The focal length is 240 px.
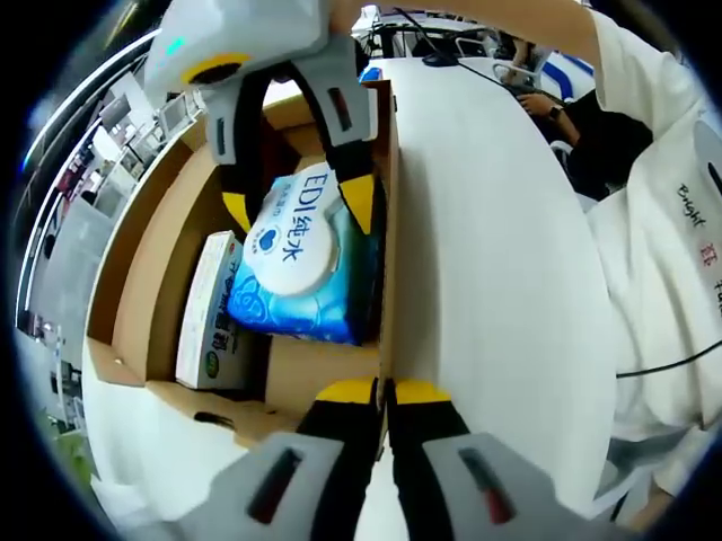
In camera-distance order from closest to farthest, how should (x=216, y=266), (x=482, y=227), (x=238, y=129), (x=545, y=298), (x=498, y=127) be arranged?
1. (x=238, y=129)
2. (x=216, y=266)
3. (x=545, y=298)
4. (x=482, y=227)
5. (x=498, y=127)

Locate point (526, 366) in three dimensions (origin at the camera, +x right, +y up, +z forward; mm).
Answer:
(115, -72, 148)

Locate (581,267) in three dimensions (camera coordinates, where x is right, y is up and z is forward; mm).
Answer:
(200, 6, 170)

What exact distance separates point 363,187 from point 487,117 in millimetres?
298

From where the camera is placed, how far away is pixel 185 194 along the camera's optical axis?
0.16 m

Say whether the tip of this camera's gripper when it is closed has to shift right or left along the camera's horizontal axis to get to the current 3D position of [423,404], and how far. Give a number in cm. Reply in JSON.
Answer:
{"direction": "right", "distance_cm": 2.0}

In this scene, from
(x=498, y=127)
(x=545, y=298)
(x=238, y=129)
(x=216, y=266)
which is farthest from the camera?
(x=498, y=127)

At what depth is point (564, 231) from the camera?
0.617 ft

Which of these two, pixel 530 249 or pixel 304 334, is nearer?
pixel 304 334

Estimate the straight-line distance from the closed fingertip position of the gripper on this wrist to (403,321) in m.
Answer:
0.06

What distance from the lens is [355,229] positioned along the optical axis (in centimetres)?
15.2

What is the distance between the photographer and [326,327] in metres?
0.13

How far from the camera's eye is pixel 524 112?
0.936 ft

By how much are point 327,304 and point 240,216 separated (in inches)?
3.85

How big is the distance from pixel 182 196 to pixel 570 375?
380 mm

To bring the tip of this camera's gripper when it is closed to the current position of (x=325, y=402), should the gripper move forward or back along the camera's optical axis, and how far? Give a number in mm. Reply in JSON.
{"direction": "back", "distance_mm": 45}

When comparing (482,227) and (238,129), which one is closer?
(238,129)

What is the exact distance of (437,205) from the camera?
0.717 ft

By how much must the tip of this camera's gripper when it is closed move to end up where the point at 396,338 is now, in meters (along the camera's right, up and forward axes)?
(0.016, 0.002, 0.050)

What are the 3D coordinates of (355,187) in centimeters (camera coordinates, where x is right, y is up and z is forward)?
(-1.3, 5.1, 13.3)

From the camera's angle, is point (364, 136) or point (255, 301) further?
point (255, 301)

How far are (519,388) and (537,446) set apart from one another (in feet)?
0.19

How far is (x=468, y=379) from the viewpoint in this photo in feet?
0.50

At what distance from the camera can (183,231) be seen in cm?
13.1

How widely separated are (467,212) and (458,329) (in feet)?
0.37

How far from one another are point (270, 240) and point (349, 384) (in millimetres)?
105

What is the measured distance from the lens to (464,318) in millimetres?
173
